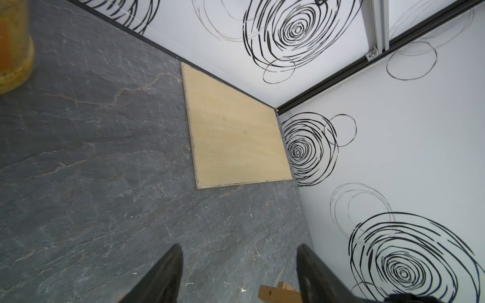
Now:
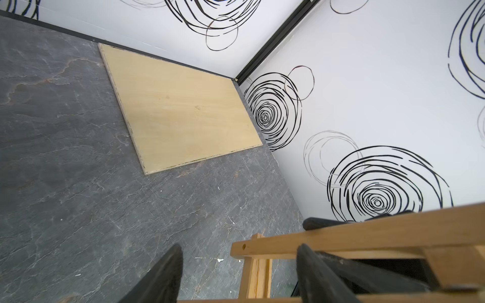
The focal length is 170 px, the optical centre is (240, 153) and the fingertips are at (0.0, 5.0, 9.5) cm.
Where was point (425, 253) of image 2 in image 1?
out of view
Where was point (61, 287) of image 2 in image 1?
[121, 282]
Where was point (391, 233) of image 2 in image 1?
out of view
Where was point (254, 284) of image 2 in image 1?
out of view
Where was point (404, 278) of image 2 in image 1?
out of view
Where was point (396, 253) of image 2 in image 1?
out of view
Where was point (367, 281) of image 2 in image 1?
out of view
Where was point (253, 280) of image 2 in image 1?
out of view
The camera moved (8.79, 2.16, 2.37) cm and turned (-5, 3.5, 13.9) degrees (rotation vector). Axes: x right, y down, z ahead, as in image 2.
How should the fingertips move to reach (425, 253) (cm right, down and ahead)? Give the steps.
Same point in image 1: out of view, so can't triangulate
Estimated depth ≈ 9.0 cm
Right of the camera ≈ 9.8 cm
Down from the camera ≈ 5.0 cm
Offset = (right, down, depth) − fingertips = (9.8, 5.0, 9.0) − (0.0, 5.0, 9.5) = (9.8, 0.0, -0.5) cm
Between the fingers? no
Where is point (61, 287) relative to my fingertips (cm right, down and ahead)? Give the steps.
Same point in image 1: (121, 282)
Lens distortion: small
Corrected for the turn = (121, 282) rotated by (5, -3.5, -13.9) degrees = (146, 289)
Shift in x = 146 − 61 = 85 px
Pixels from centre = 146 − 240 = -94 px
Depth = (focal length × move right − pixels from centre × move ahead) / shift = (170 × 8.79 − (-94) × 2.37) / 85 = (1494.3 − (-222.78)) / 85 = 1717.08 / 85 = 20.2 cm
Right of the camera ≈ -21.5 cm
Down from the camera ≈ 15.1 cm
Offset = (right, down, depth) − fingertips = (-21.5, 15.1, 20.2) − (0.0, 5.0, 9.5) = (-21.5, 10.1, 10.7) cm
Between the fingers? no
